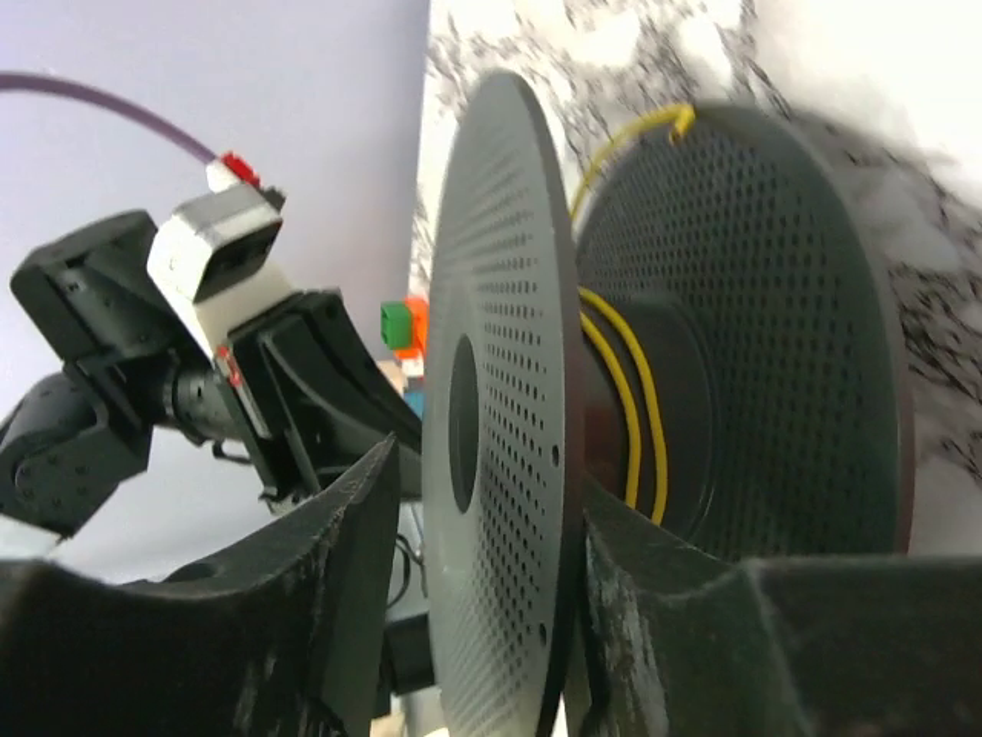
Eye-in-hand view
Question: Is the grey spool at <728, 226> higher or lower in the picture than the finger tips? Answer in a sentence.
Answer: The grey spool at <728, 226> is higher in the picture.

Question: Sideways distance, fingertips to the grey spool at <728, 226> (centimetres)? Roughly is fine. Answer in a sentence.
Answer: Seen from the wrist camera, the grey spool at <728, 226> is offset from the fingertips by 7 cm right.

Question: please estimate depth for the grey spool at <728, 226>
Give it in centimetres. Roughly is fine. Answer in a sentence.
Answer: The depth of the grey spool at <728, 226> is 16 cm.

